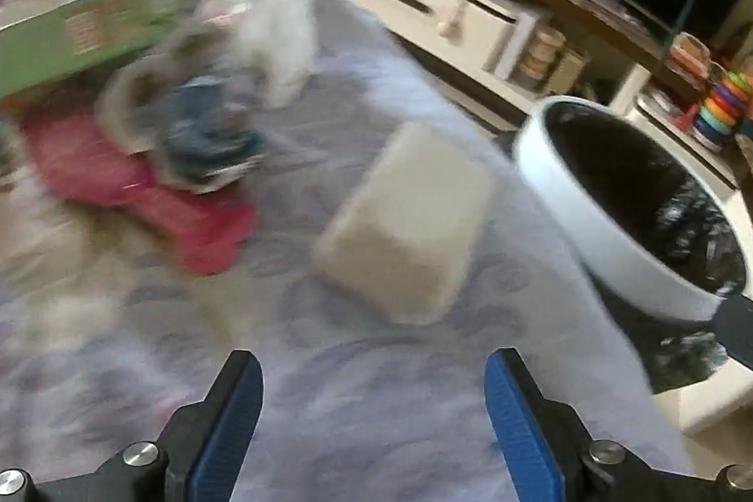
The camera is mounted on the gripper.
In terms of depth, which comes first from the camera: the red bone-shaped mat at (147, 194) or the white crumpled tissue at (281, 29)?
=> The red bone-shaped mat, I think.
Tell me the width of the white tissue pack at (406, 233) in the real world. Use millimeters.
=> Around 49 millimeters, I'd say.
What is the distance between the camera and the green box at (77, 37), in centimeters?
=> 15.1 centimeters or so.
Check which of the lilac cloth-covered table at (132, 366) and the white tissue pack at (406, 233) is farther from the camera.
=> The white tissue pack is further.
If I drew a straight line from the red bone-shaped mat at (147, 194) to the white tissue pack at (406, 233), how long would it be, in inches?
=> Around 3.7 inches.
